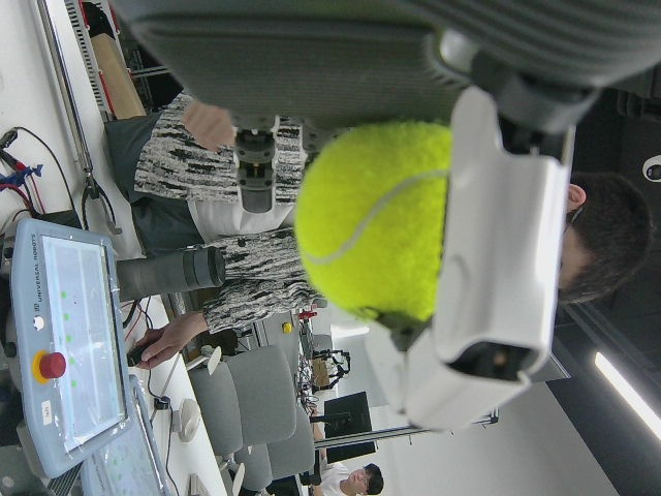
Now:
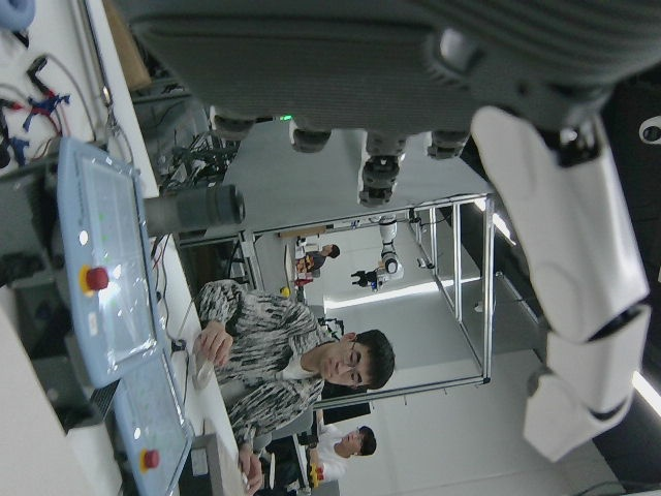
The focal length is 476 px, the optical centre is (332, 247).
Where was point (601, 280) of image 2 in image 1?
moved
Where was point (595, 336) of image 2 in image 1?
on the gripper
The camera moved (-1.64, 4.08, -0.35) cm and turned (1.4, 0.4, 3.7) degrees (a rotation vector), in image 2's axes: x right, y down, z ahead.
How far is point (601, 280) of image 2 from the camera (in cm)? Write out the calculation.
Match in image 1: it moved, so can't triangulate
Estimated depth: about 8.9 cm
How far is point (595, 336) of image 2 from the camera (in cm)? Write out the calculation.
Match in image 1: it moves with the camera, so can't triangulate
Estimated depth: about 10.1 cm
